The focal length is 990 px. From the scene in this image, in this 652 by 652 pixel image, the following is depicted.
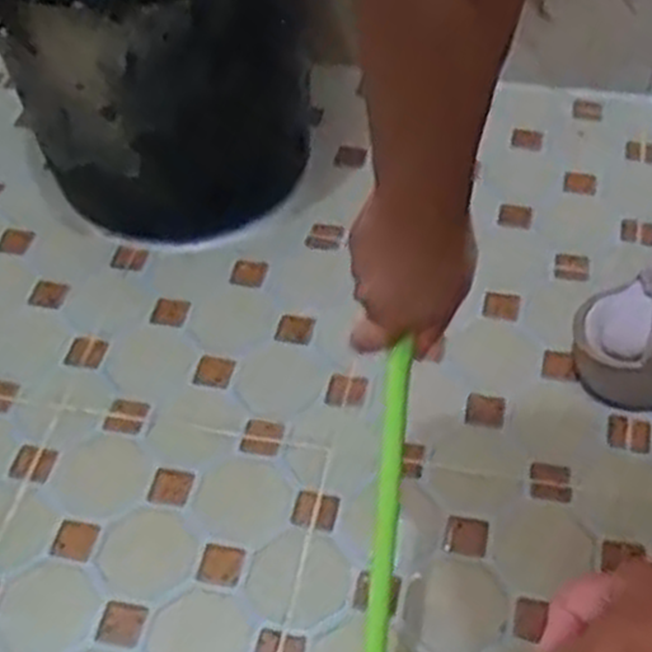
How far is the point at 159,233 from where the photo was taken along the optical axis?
98.8cm

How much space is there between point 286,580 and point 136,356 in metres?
0.269

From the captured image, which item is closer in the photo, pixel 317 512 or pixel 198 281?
pixel 317 512

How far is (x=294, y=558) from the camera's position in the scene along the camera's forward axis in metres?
0.780

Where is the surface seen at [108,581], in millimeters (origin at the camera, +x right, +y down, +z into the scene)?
(-170, 200, 775)

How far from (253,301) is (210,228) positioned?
0.106 meters

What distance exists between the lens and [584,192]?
3.400ft

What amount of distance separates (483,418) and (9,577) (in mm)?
411

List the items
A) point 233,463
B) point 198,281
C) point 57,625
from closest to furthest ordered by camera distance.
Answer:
point 57,625
point 233,463
point 198,281

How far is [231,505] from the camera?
2.662 feet

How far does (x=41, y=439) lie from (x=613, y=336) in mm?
500

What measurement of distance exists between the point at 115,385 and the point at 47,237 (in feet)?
0.686

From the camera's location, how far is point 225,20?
82.9cm

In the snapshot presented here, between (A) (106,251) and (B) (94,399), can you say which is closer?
(B) (94,399)

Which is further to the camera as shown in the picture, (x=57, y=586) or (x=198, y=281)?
(x=198, y=281)

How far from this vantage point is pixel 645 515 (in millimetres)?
792

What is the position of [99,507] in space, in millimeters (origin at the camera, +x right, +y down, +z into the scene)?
(-186, 150, 818)

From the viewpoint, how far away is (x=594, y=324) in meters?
0.847

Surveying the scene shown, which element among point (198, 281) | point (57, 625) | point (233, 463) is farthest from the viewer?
point (198, 281)

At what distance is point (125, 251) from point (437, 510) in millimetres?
415

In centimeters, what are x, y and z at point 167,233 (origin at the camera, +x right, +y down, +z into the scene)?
(-15.6, -9.1, 99.3)

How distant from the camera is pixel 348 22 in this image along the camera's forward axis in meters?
1.099

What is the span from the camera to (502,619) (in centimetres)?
73.6
